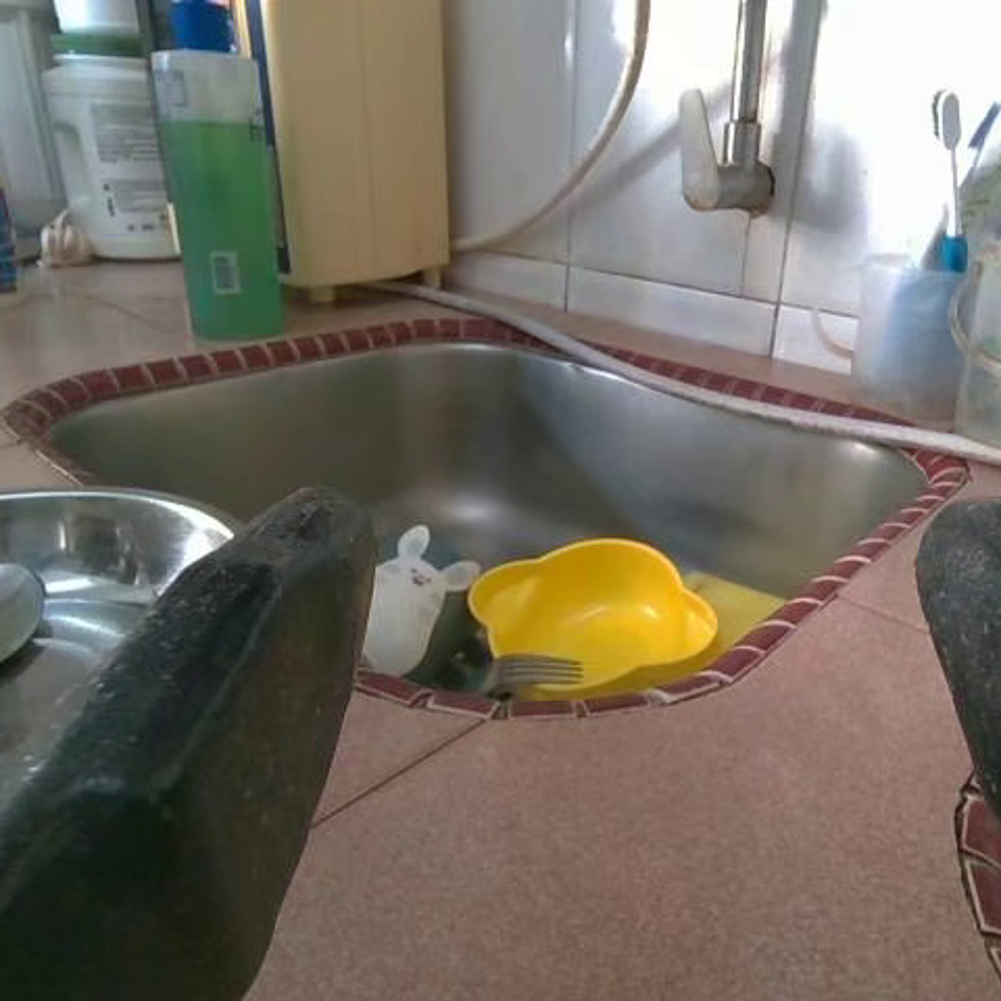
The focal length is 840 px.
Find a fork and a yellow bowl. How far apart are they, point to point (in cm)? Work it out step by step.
Fork: pixel (511, 672), depth ~ 42.4 cm
Yellow bowl: pixel (605, 603), depth ~ 48.2 cm
Gap across the image ~ 5.6 cm
Depth gap = 48.2 - 42.4 = 5.8 cm
Total distance = sqrt(gap across the image**2 + depth gap**2) = sqrt(5.6**2 + 5.8**2) = 8.1 cm
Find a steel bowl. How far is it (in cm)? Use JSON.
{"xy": [105, 551], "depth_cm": 25.7}
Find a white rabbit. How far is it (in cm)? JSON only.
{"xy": [409, 589], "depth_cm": 45.4}
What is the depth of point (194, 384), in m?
0.517
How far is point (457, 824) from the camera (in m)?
0.181
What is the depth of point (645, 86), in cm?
59.5
